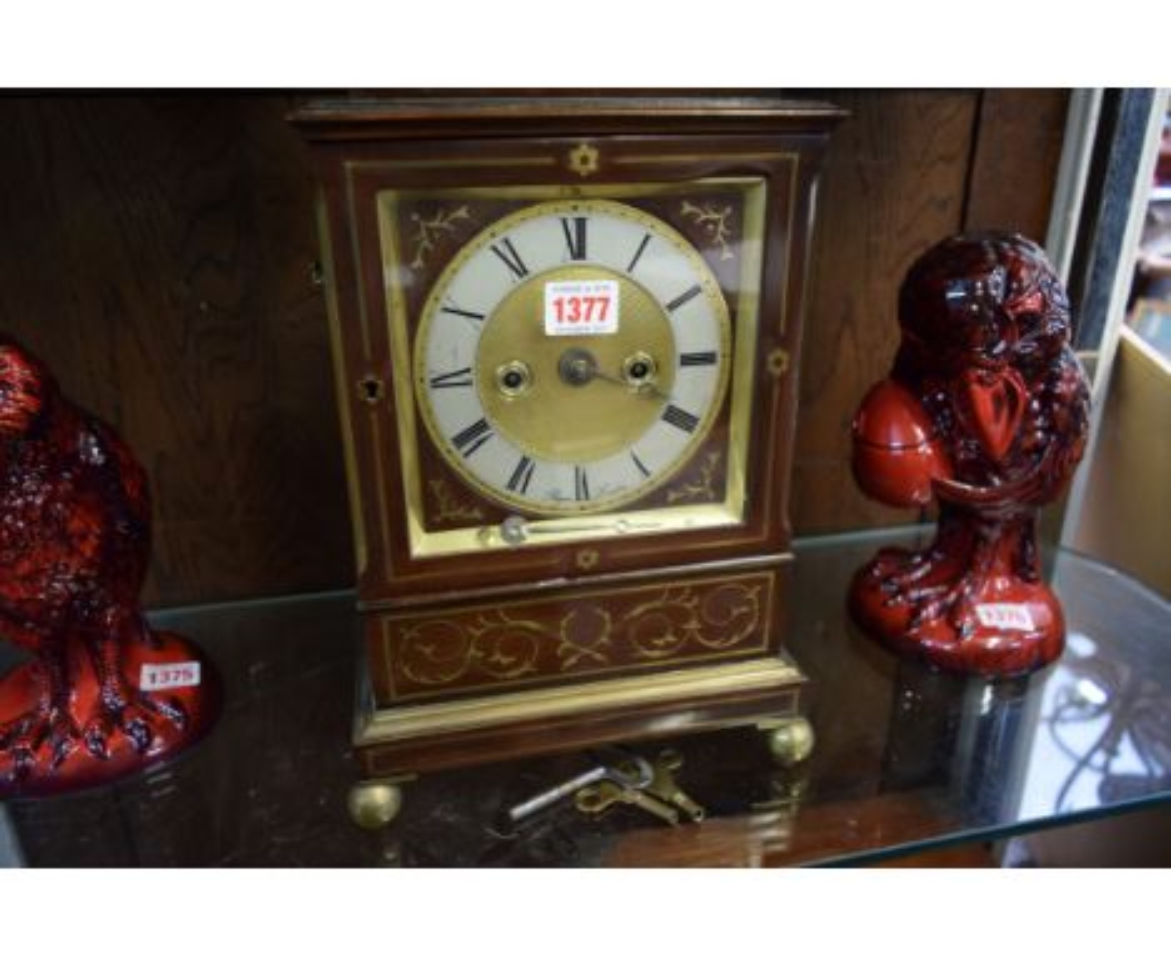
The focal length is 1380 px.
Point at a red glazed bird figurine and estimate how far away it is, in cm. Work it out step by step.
Location: (972, 454)
Opposite edges: (957, 669), (992, 233)
Apparent size = √((992 − 957)² + (669 − 233)²) = 437 px
True size ≈ 23.8 cm
Distance = focal length × true size ÷ apparent size = 1380 × 23.8 ÷ 437 = 75.2 cm
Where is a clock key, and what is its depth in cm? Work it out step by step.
Location: (616, 797)
Opposite edges: (579, 794), (676, 812)
Apparent size = √((676 − 579)² + (812 − 794)²) = 99 px
True size ≈ 5.3 cm
Distance = focal length × true size ÷ apparent size = 1380 × 5.3 ÷ 99 = 73.9 cm
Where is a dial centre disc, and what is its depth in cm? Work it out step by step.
Location: (574, 371)
Opposite edges: (481, 396), (674, 346)
Apparent size = √((674 − 481)² + (396 − 346)²) = 199 px
True size ≈ 9.8 cm
Distance = focal length × true size ÷ apparent size = 1380 × 9.8 ÷ 199 = 68.0 cm
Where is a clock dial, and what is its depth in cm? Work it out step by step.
Location: (581, 374)
Opposite edges: (456, 471), (686, 244)
Apparent size = √((686 − 456)² + (471 − 244)²) = 323 px
True size ≈ 15.7 cm
Distance = focal length × true size ÷ apparent size = 1380 × 15.7 ÷ 323 = 67.1 cm
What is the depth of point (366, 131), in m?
0.60
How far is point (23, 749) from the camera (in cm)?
71.0
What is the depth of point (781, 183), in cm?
65.1
